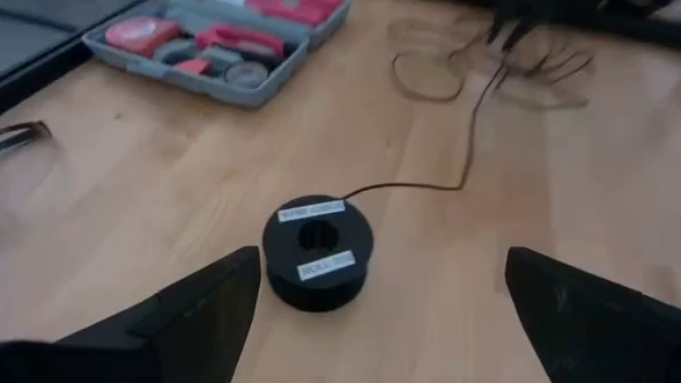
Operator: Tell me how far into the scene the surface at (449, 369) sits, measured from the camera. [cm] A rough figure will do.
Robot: 22 cm
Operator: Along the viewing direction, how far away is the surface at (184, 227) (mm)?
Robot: 268 mm
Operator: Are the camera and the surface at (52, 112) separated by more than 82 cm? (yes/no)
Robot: no
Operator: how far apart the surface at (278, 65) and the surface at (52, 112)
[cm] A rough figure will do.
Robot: 21 cm
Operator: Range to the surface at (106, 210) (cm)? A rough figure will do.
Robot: 27 cm
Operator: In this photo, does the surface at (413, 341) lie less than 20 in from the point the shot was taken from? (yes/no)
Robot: yes
